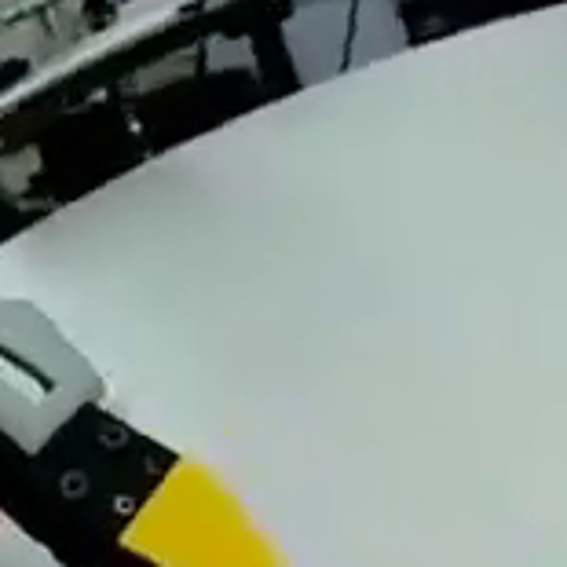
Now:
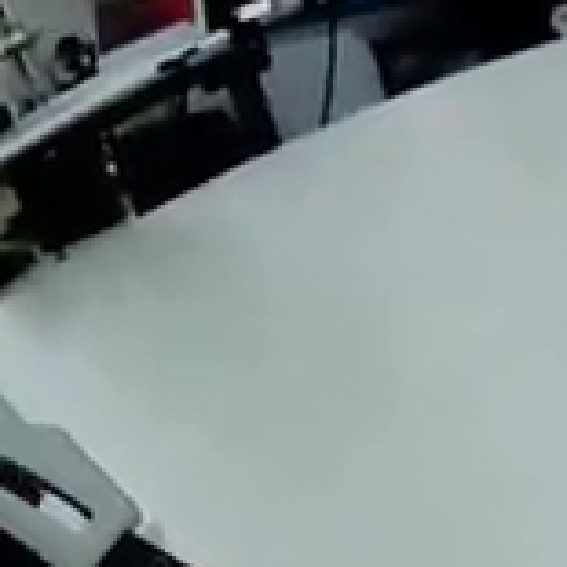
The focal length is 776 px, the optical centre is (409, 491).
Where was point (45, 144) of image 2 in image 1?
[60, 87]
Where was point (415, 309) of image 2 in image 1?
[425, 239]
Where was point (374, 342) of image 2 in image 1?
[382, 269]
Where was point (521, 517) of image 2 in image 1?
[522, 437]
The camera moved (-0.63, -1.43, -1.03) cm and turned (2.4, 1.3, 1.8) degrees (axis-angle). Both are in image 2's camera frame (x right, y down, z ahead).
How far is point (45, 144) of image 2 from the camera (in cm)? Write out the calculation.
In image 1: (60, 87)
Lens distortion: too large to triangulate
Depth by eye ≈ 54.5 cm
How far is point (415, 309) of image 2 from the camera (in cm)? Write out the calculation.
In image 1: (425, 239)
Lens distortion: too large to triangulate
Depth by eye ≈ 33.3 cm
